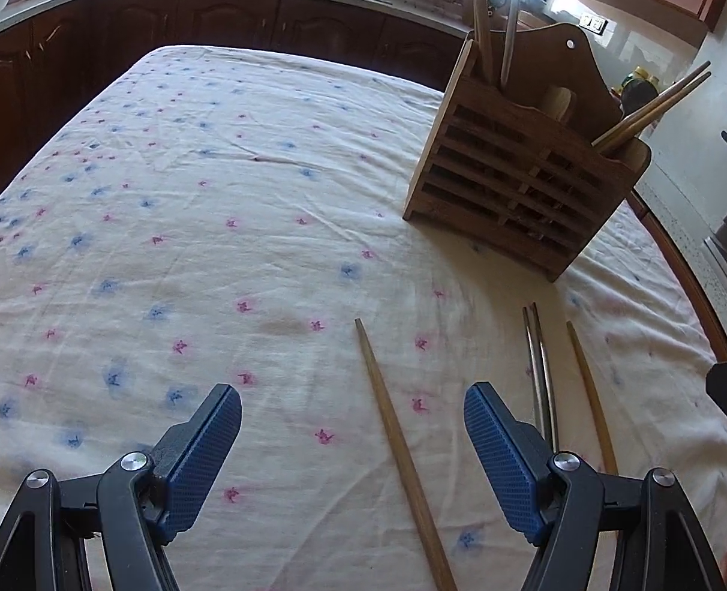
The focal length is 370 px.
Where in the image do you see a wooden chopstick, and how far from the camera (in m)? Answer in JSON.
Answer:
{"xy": [409, 485], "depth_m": 0.151}

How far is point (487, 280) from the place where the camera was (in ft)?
0.834

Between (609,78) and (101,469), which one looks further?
(609,78)

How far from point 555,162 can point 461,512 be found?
0.215 metres

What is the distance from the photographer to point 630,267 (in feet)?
1.173

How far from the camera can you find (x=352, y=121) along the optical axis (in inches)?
13.83

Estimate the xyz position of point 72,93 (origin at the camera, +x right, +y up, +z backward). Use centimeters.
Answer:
(-103.2, 72.3, -86.8)

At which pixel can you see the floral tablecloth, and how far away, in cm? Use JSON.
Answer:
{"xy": [186, 232], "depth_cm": 20.2}

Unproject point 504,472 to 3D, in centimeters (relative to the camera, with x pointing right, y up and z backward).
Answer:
(3.6, -4.5, -8.2)

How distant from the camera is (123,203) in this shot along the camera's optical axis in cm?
20.0

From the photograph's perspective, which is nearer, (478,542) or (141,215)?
(478,542)

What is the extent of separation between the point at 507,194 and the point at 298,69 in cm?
34.1

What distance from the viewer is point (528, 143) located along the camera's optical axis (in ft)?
0.681

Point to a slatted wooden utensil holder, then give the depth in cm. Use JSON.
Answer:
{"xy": [522, 178], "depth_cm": 22.6}

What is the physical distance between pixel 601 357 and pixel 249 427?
10.01 inches

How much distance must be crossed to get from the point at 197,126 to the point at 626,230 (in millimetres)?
541

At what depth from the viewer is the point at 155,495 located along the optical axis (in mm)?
63

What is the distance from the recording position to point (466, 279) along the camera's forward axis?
0.248m

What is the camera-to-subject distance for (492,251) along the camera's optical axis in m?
0.277

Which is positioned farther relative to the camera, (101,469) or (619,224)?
(619,224)
